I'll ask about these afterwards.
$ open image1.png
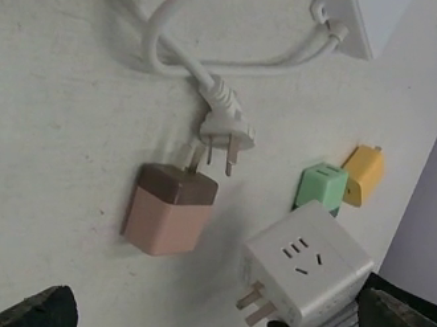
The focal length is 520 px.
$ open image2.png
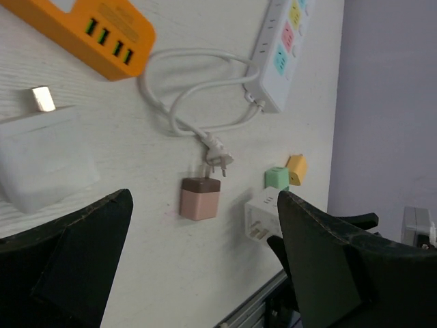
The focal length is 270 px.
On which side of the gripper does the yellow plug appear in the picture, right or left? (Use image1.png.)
right

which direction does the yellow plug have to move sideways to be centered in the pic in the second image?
left

